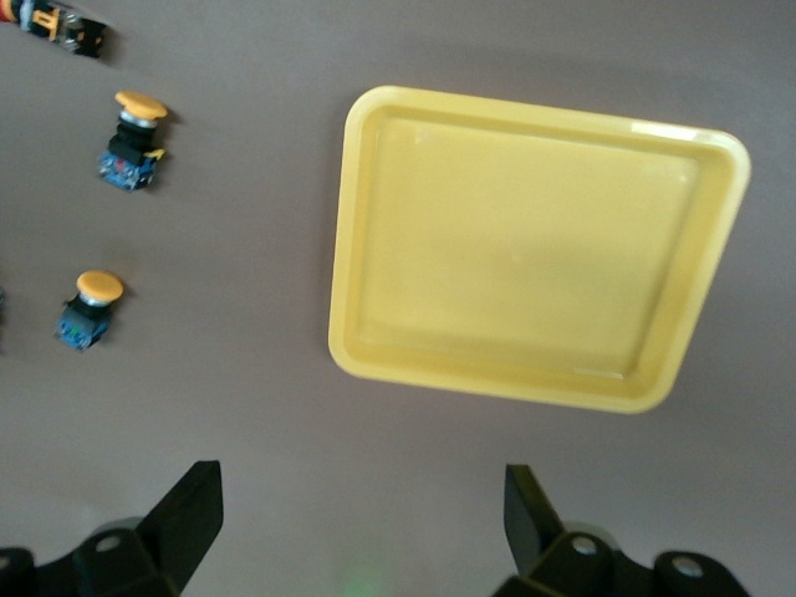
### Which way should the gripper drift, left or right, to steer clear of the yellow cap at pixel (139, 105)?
Right

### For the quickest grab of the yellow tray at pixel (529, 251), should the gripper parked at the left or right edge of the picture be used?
Right

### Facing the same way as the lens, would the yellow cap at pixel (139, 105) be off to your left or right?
Left

